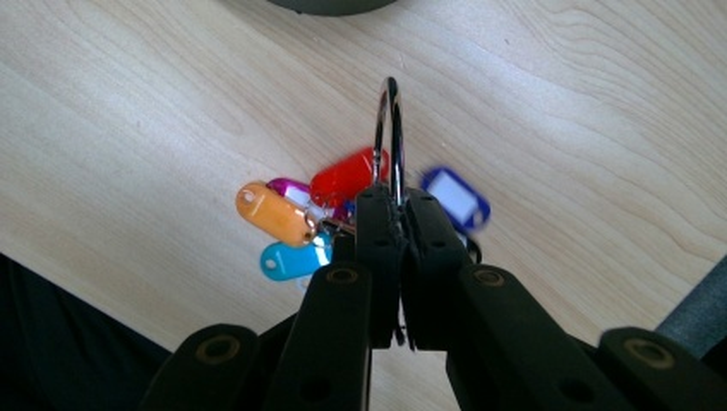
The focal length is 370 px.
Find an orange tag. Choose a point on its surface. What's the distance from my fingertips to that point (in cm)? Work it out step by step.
Where the fingertips would meet: at (392, 227), depth: about 11.2 cm
Orange tag: at (273, 214), depth: about 20.2 cm
Ahead = object depth - fingertip depth = 20.2 - 11.2 = 9.0 cm
Right of the fingertips: about -5.7 cm
Down from the fingertips: about -0.1 cm
Distance = sqrt(ahead^2 + right^2 + down^2) = sqrt(9.0^2 + (-5.7)^2 + (-0.1)^2) = 10.7 cm
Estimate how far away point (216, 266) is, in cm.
21.4
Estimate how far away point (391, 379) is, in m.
0.234
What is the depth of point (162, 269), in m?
0.213
